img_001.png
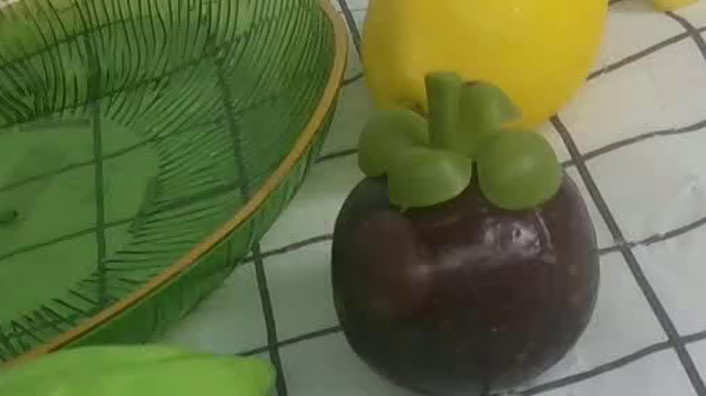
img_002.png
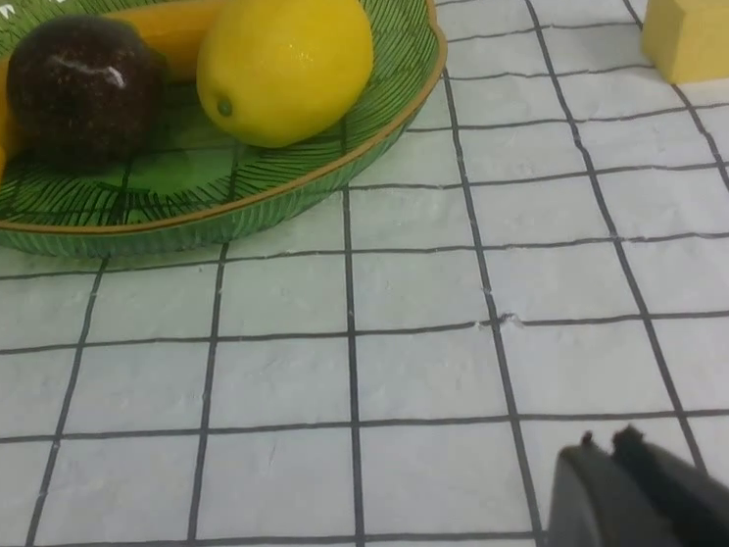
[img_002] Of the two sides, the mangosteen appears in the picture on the left.
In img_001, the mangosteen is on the right.
